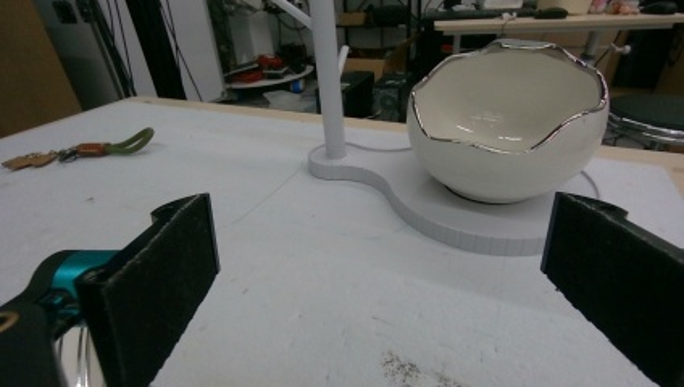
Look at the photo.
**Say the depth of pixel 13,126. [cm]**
161.1 cm.

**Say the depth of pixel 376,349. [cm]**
18.6 cm.

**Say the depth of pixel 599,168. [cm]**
32.5 cm.

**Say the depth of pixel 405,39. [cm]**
291.5 cm.

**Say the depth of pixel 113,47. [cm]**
122.4 cm.

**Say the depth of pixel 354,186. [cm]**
32.9 cm.

